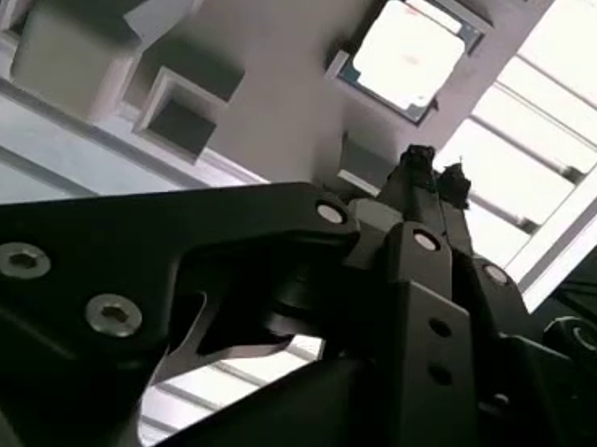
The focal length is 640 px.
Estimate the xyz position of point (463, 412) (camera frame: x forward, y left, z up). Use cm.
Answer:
(7.7, -2.0, -2.3)

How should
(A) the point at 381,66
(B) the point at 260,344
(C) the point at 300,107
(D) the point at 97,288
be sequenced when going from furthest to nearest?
1. (C) the point at 300,107
2. (A) the point at 381,66
3. (B) the point at 260,344
4. (D) the point at 97,288

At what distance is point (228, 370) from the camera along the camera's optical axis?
450 millimetres

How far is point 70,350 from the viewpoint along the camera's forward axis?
0.231ft

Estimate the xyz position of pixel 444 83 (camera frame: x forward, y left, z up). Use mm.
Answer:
(320, -74, 71)

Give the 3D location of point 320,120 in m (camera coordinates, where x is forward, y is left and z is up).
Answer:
(0.339, -0.012, 0.054)

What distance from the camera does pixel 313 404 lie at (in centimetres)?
7.8

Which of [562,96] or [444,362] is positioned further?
[562,96]

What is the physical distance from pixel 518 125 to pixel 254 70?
14.2 cm

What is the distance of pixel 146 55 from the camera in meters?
0.333

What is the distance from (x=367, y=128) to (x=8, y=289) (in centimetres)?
27.9

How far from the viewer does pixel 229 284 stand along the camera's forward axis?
0.105 metres

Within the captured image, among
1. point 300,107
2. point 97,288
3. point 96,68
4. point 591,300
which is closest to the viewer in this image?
point 97,288

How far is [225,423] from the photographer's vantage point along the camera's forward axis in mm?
71

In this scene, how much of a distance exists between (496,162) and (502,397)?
271 millimetres

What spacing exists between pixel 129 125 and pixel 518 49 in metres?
0.210

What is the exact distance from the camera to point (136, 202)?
0.318 feet

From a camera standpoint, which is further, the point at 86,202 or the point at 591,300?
the point at 591,300

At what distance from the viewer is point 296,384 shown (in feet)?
0.265

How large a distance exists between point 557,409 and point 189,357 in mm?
56

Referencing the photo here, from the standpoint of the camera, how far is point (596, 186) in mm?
346

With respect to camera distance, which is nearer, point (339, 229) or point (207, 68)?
point (339, 229)
